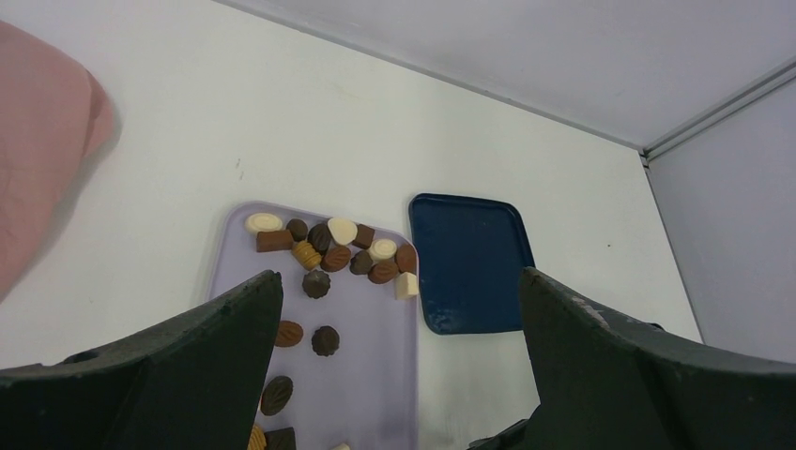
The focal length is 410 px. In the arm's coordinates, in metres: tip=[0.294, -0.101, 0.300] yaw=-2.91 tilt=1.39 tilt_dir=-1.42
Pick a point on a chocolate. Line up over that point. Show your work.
Chocolate: at (324, 337)
Going straight down, the gripper lands at: (270, 377)
Error right in the picture ≈ 0.045 m
Error up in the picture ≈ 0.040 m
Picture right, in the arm's axes = (cos(yaw), sin(yaw)) = (cos(-2.91), sin(-2.91)) = (-0.973, -0.230)
Picture up, in the arm's axes = (-sin(yaw), cos(yaw)) = (0.230, -0.973)
Move = error right × picture right + error up × picture up = 0.045 × (-0.973, -0.230) + 0.040 × (0.230, -0.973) = (-0.035, -0.049) m
Goal = tip + move = (0.294, -0.101) + (-0.035, -0.049) = (0.259, -0.150) m
Distance to move = √((-0.035)² + (-0.049)²) = 0.060 m
Already lined up (within 0.02 m)? 0.060 ≥ 0.02, so no
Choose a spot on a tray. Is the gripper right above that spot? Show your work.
Tray: at (468, 230)
Going straight down, the gripper lands at: (270, 377)
Error right in the picture ≈ 0.235 m
Error up in the picture ≈ 0.205 m
Picture right, in the arm's axes = (cos(yaw), sin(yaw)) = (cos(-2.91), sin(-2.91)) = (-0.973, -0.230)
Picture up, in the arm's axes = (-sin(yaw), cos(yaw)) = (0.230, -0.973)
Move = error right × picture right + error up × picture up = 0.235 × (-0.973, -0.230) + 0.205 × (0.230, -0.973) = (-0.182, -0.254) m
Goal = tip + move = (0.294, -0.101) + (-0.182, -0.254) = (0.112, -0.355) m
Distance to move = √((-0.182)² + (-0.254)²) = 0.312 m
Lined up (within 0.02 m)? 0.312 ≥ 0.02, so no
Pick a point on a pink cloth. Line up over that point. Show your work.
Pink cloth: at (56, 114)
Going straight down, the gripper lands at: (270, 377)
Error right in the picture ≈ -0.216 m
Error up in the picture ≈ 0.196 m
Picture right, in the arm's axes = (cos(yaw), sin(yaw)) = (cos(-2.91), sin(-2.91)) = (-0.973, -0.230)
Picture up, in the arm's axes = (-sin(yaw), cos(yaw)) = (0.230, -0.973)
Move = error right × picture right + error up × picture up = -0.216 × (-0.973, -0.230) + 0.196 × (0.230, -0.973) = (0.255, -0.141) m
Goal = tip + move = (0.294, -0.101) + (0.255, -0.141) = (0.549, -0.242) m
Distance to move = √(0.255² + (-0.141)²) = 0.291 m
Already lined up (within 0.02 m)? 0.291 ≥ 0.02, so no
